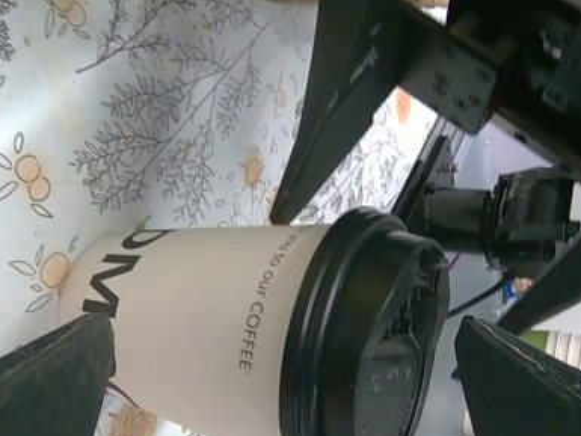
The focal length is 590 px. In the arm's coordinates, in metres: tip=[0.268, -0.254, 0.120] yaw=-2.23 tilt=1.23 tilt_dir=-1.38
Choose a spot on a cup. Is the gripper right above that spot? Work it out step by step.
Cup: at (282, 341)
Going straight down, the gripper lands at: (18, 295)
Error right in the picture ≈ 0.005 m
Error up in the picture ≈ -0.005 m
Picture right, in the arm's axes = (cos(yaw), sin(yaw)) = (cos(-2.23), sin(-2.23)) = (-0.612, -0.790)
Picture up, in the arm's axes = (-sin(yaw), cos(yaw)) = (0.790, -0.612)
Move = error right * picture right + error up * picture up = 0.005 * (-0.612, -0.790) + (-0.005) * (0.790, -0.612) = (-0.007, -0.001) m
Goal = tip + move = (0.268, -0.254) + (-0.007, -0.001) = (0.261, -0.255) m
Distance to move = sqrt((-0.007)^2 + (-0.001)^2) = 0.007 m
Lined up (within 0.02 m)? 0.007 < 0.02, so yes
